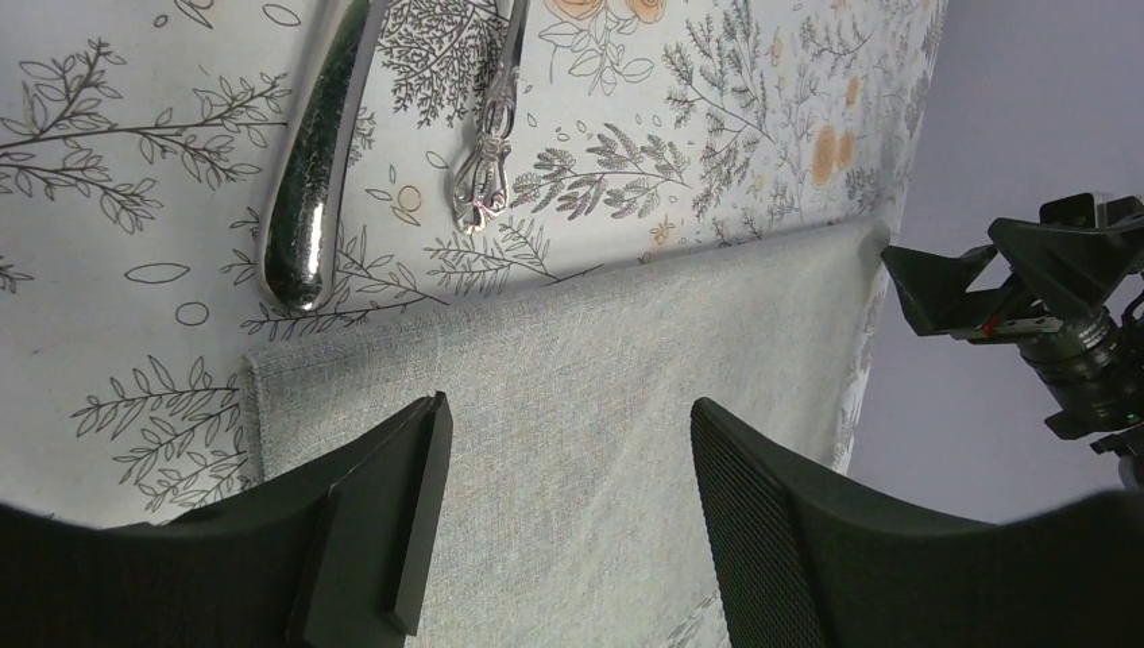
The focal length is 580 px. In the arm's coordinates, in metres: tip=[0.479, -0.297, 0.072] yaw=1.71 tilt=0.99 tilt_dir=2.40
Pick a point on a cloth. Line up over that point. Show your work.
Cloth: pixel (574, 365)
Going straight down, the gripper lands at: (436, 354)
Gap right in the picture ≈ 0.066 m
Gap up in the picture ≈ -0.022 m
Picture right, in the arm's axes = (cos(yaw), sin(yaw)) = (cos(1.71), sin(1.71)) = (-0.139, 0.990)
Picture up, in the arm's axes = (-sin(yaw), cos(yaw)) = (-0.990, -0.139)
Move = gap right × picture right + gap up × picture up = 0.066 × (-0.139, 0.990) + (-0.022) × (-0.990, -0.139) = (0.013, 0.068) m
Target = tip + move = (0.479, -0.297) + (0.013, 0.068) = (0.492, -0.229) m
Distance to move = √(0.013² + 0.068²) = 0.069 m
Lined up before the move (within 0.02 m)? 0.069 ≥ 0.02, so no
